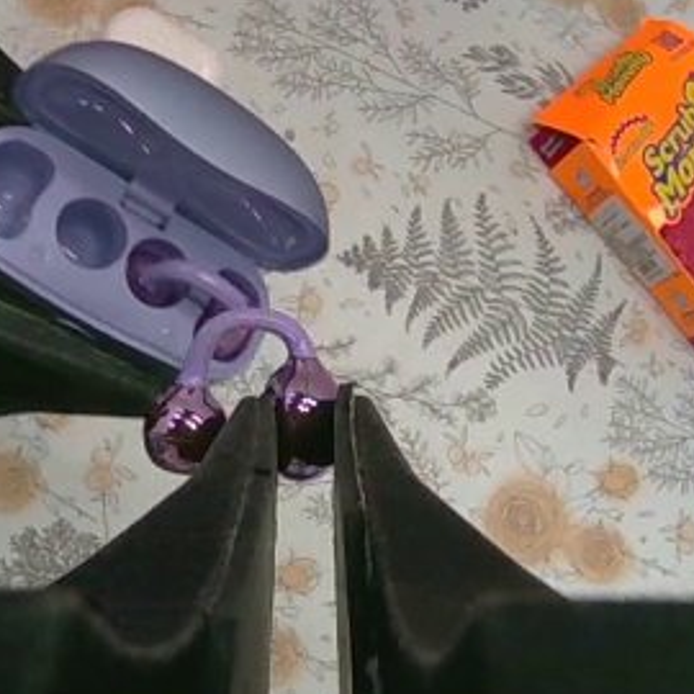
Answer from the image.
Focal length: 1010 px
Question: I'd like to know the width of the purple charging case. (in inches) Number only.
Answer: 2.1

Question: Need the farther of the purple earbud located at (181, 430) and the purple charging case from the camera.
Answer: purple charging case

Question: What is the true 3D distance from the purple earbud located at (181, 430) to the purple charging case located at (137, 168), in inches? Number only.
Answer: 2.2

